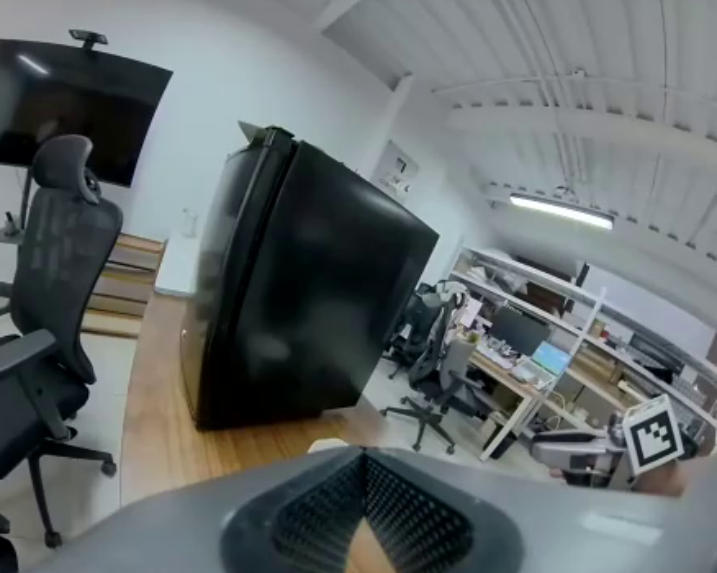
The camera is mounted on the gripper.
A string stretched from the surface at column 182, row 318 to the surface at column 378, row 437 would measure 66.7 cm.
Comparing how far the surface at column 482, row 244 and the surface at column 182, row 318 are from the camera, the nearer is the surface at column 182, row 318.
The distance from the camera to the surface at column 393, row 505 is 7.3 cm.
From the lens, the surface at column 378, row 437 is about 52.6 cm away.
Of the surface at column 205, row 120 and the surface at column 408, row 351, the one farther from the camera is the surface at column 408, row 351.
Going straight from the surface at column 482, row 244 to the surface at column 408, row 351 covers 244.8 cm.
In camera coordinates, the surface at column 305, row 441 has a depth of 42.8 cm.
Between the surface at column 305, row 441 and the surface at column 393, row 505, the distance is 43.8 cm.
